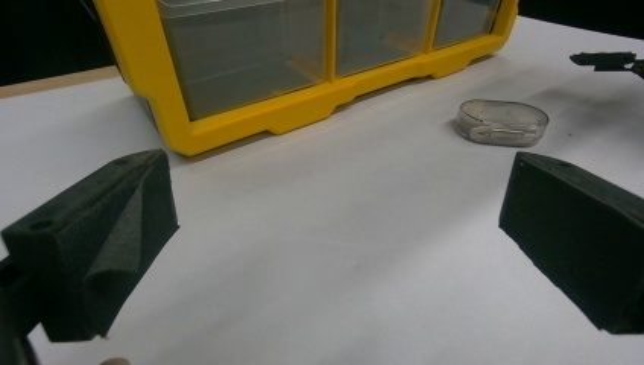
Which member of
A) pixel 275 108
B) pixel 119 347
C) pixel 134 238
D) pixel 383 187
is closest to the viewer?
pixel 134 238

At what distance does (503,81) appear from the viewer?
343mm

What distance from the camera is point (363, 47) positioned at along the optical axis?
277 millimetres

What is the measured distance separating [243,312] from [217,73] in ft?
0.487

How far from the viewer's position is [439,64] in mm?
333

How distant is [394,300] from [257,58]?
17.4 centimetres

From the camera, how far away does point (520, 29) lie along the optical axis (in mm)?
491

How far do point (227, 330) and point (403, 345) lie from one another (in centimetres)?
7.3

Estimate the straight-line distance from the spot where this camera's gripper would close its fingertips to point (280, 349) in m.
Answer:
0.078

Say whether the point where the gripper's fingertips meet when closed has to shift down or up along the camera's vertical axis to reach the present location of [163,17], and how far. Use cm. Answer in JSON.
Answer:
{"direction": "up", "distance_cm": 8.3}

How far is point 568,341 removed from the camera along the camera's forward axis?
13.4 centimetres

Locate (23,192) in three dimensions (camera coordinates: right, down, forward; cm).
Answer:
(-18.6, 0.6, 20.3)

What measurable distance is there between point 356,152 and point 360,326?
13.0 cm

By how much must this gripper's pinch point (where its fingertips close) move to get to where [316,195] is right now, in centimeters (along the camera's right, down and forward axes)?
(-0.8, 1.2, 9.6)

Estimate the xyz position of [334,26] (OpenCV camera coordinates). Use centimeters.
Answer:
(0.9, -11.6, 24.3)

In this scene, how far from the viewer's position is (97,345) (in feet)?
0.433

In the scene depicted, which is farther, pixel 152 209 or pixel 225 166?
pixel 225 166

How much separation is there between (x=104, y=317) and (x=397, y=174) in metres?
0.186

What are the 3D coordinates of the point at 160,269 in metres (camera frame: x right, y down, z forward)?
(-0.079, 0.043, 0.161)

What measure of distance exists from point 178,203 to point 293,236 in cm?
7.6

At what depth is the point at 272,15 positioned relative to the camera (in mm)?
213

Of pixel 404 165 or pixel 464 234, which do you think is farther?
pixel 404 165

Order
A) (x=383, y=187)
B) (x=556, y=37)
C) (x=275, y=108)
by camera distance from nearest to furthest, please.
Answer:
(x=383, y=187) → (x=275, y=108) → (x=556, y=37)

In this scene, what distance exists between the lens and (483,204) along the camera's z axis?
198 mm

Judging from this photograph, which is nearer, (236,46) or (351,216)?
(351,216)

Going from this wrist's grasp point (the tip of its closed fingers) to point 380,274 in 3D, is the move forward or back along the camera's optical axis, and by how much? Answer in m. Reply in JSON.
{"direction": "forward", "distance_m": 0.052}

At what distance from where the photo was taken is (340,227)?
183mm
